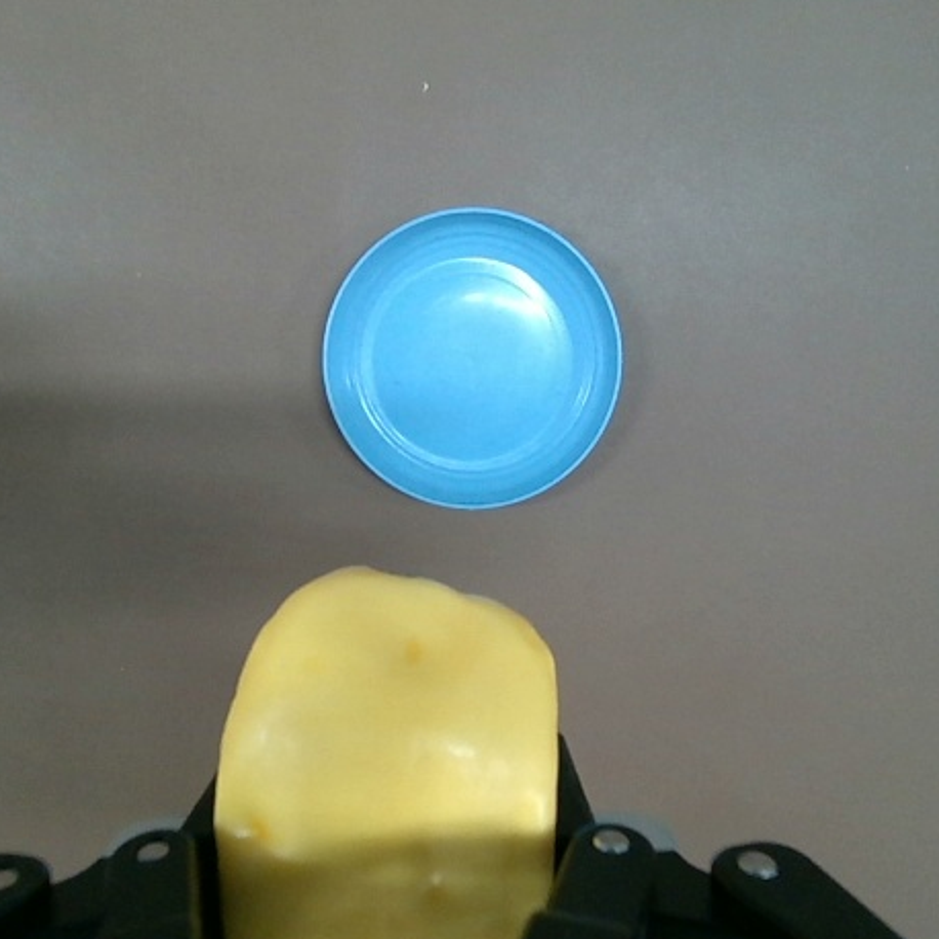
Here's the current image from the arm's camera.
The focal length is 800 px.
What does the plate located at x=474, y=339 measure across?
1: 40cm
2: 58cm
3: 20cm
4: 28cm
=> 3
